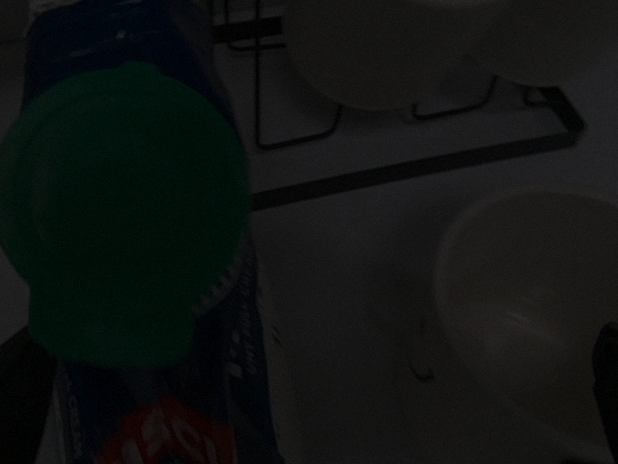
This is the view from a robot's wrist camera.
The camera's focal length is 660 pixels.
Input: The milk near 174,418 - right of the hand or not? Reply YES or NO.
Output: NO.
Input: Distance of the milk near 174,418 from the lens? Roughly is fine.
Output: Approximately 0.09 m.
